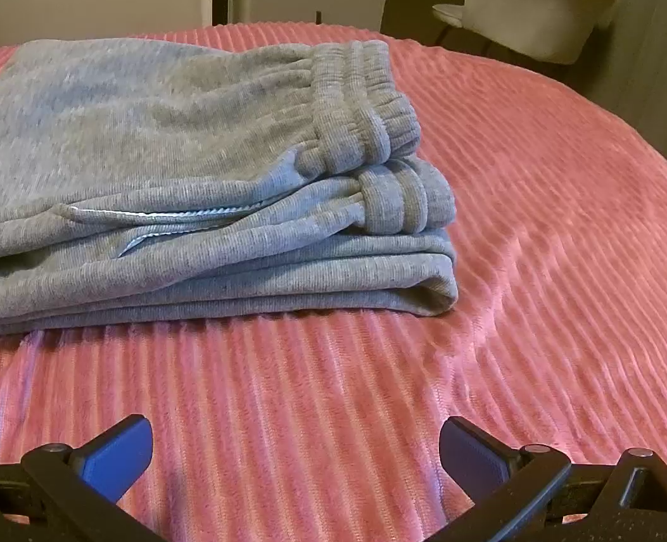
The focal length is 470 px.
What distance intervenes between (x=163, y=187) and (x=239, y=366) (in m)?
0.094

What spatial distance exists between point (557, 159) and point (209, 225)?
1.194 feet

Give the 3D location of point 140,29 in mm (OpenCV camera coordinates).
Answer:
(-782, -1028, 1660)

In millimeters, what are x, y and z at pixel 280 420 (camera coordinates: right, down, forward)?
(-23, 68, 205)

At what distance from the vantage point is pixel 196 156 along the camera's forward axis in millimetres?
265

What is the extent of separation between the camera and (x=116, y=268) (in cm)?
19.9

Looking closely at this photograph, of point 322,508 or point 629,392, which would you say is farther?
point 629,392

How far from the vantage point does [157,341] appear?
0.223 meters

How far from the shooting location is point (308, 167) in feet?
0.772

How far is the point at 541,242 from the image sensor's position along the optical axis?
1.072 ft

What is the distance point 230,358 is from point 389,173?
0.127 m

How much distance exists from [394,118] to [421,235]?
0.065m

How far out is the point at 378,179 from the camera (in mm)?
242

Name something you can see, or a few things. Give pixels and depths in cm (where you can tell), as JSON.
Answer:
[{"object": "thin pale string", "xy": [204, 213]}, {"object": "pants", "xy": [175, 185], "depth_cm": 22.0}, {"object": "pale puffy chair", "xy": [534, 8], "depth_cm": 117.0}]

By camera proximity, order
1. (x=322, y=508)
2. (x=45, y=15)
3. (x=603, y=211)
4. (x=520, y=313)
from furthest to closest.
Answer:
(x=45, y=15) > (x=603, y=211) > (x=520, y=313) > (x=322, y=508)

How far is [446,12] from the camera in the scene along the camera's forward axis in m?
1.410

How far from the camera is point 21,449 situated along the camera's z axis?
0.170 m

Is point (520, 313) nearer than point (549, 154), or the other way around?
point (520, 313)
